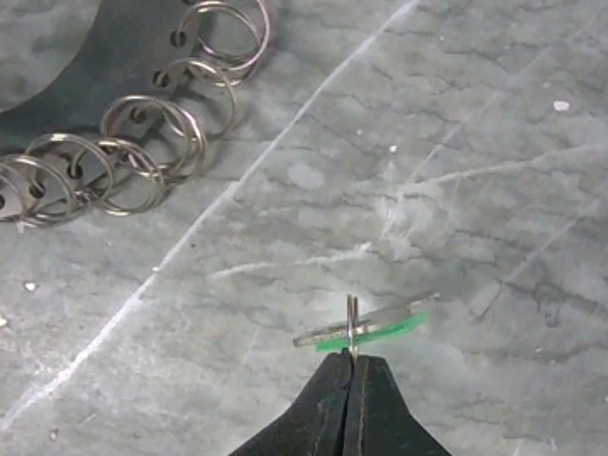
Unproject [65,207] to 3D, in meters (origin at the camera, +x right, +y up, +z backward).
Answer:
(-0.066, 0.005, -0.213)

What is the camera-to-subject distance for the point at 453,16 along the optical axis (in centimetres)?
20.2

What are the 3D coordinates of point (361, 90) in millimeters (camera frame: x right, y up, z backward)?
(16, 37, -205)

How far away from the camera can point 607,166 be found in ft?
0.660

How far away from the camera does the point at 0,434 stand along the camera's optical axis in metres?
0.220

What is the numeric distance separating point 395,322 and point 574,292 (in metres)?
0.053

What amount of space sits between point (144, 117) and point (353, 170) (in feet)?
0.193

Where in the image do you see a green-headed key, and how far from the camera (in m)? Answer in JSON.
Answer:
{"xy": [366, 329], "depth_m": 0.209}

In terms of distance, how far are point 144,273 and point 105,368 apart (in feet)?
0.099

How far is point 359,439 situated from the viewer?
0.095m

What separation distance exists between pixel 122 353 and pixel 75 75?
7.8cm

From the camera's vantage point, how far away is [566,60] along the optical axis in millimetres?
200

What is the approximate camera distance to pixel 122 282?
21.4 centimetres

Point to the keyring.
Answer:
[259, 19]

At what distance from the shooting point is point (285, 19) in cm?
20.5

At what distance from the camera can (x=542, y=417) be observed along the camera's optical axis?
0.207 metres
